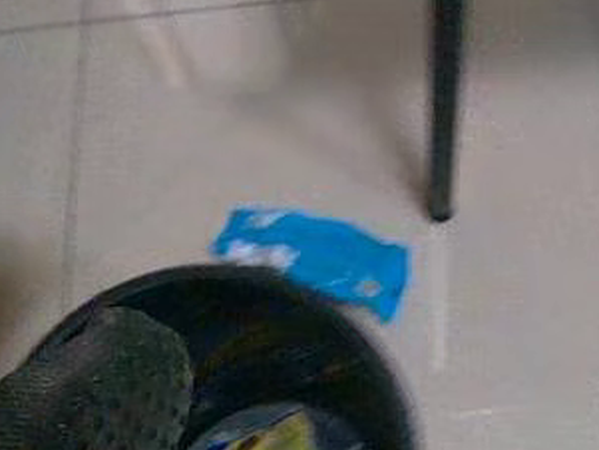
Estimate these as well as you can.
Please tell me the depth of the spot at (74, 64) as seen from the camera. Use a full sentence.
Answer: The image puts the spot at (74, 64) at a depth of 89.3 cm.
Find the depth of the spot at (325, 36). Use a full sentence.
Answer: In camera coordinates, the spot at (325, 36) has a depth of 86.1 cm.
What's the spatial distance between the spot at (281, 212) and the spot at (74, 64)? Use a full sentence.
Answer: A straight line from the spot at (281, 212) to the spot at (74, 64) would be 28.9 cm long.
